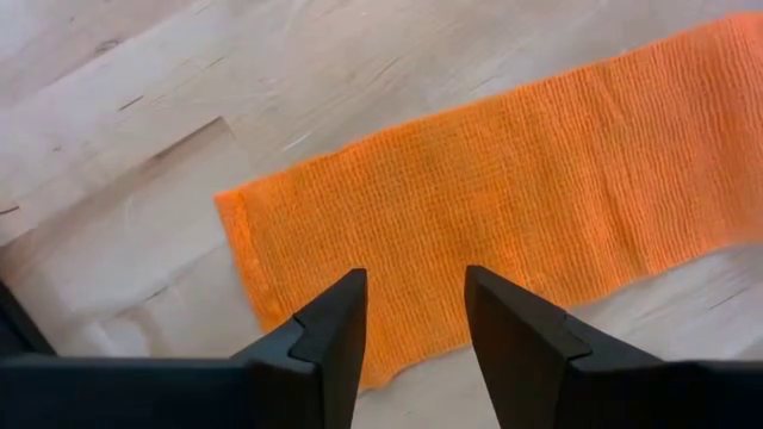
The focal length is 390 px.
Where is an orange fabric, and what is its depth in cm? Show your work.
Location: (576, 182)
Opposite edges: (484, 100), (563, 304)
Apparent size = √((563 - 484)² + (304 - 100)²) = 219 px
Physical size ≈ 10.3 cm
Distance = focal length · physical size / apparent size = 390 · 10.3 / 219 = 18.3 cm
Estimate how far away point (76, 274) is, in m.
0.164
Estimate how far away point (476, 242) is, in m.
0.178
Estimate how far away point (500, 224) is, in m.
0.179
